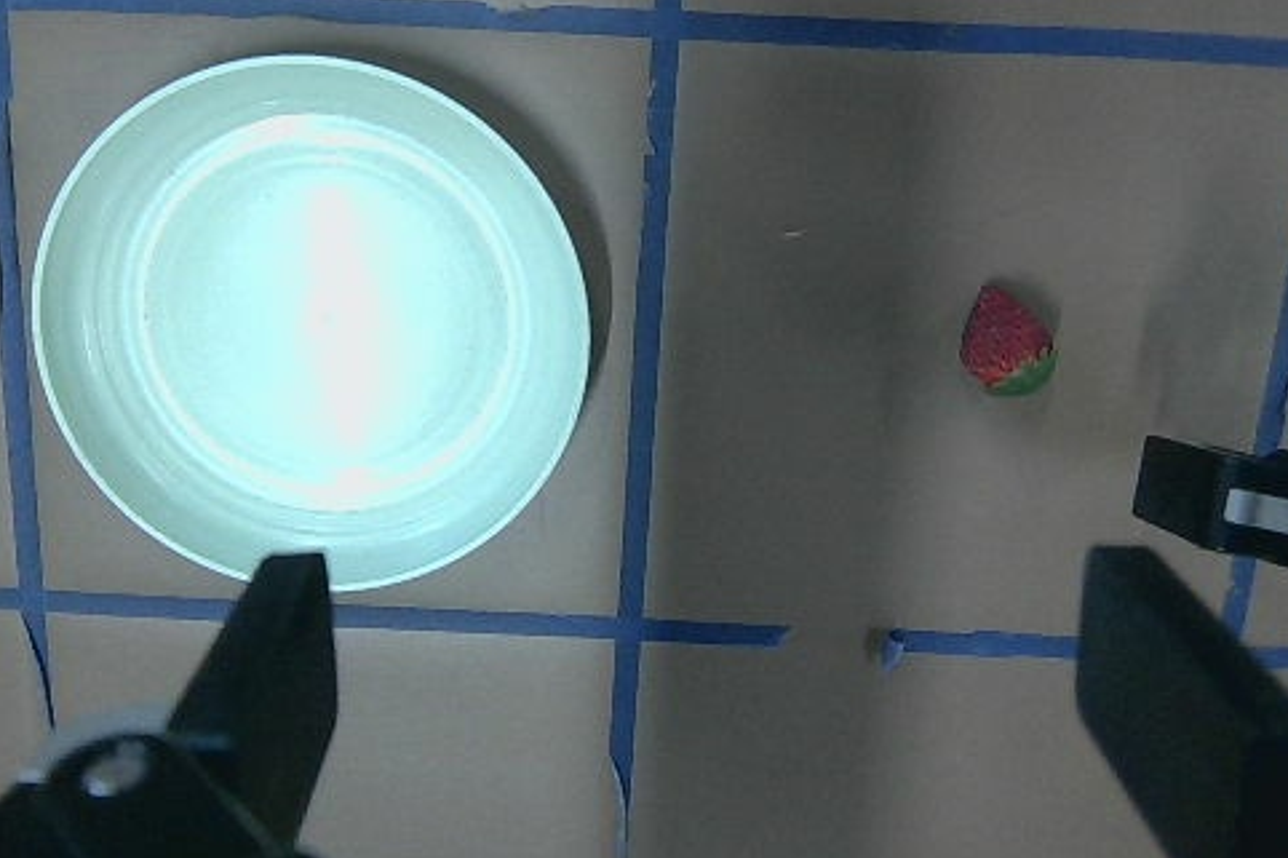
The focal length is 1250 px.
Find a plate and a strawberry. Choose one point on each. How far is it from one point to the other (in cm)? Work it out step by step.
Plate: at (311, 292), depth ≈ 45.8 cm
Strawberry: at (1006, 340), depth ≈ 44.3 cm
Gap in the image plane ≈ 25.0 cm
Depth gap = 45.8 - 44.3 = 1.5 cm
Distance = √(gap in the image plane² + depth gap²) = √(25.0² + 1.5²) = 25.0 cm
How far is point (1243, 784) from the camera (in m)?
0.108
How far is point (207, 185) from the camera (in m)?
0.447
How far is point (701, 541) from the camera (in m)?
0.488
